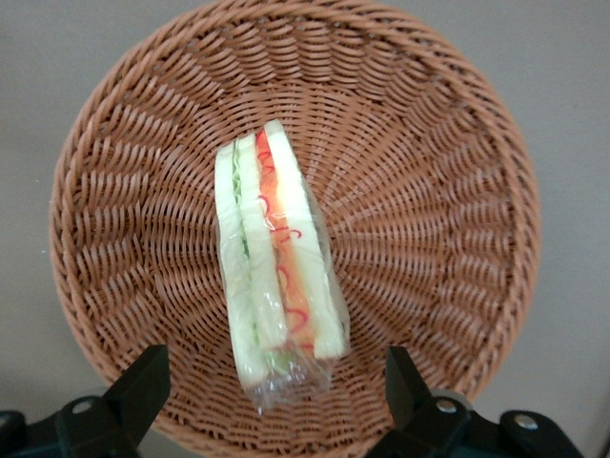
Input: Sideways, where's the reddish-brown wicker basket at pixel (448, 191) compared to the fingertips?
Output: Right by 10.8 centimetres.
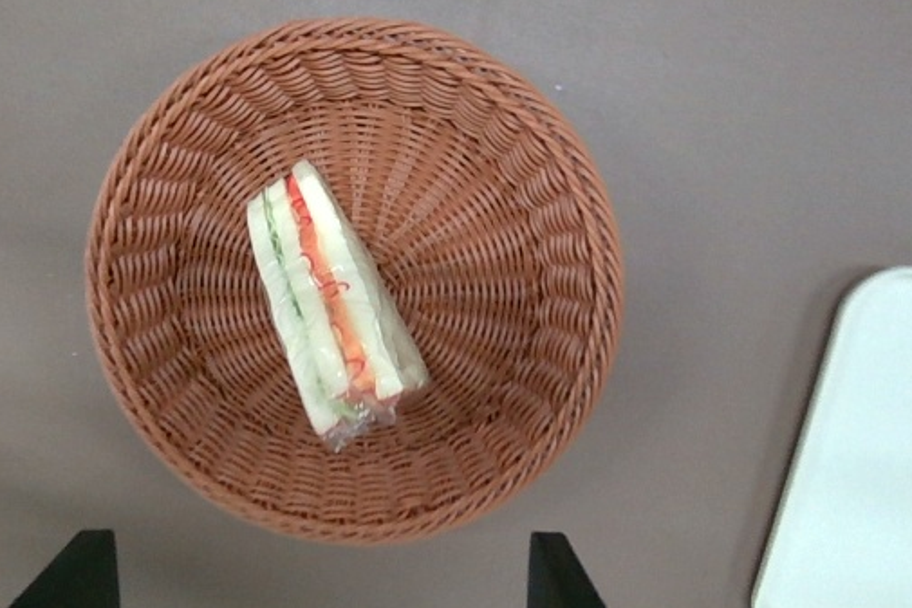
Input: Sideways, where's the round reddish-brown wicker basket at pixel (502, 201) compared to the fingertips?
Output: Right by 8.4 centimetres.
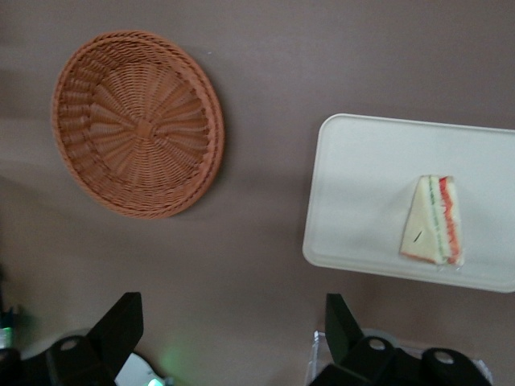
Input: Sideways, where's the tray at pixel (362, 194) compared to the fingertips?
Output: Right by 18.6 centimetres.
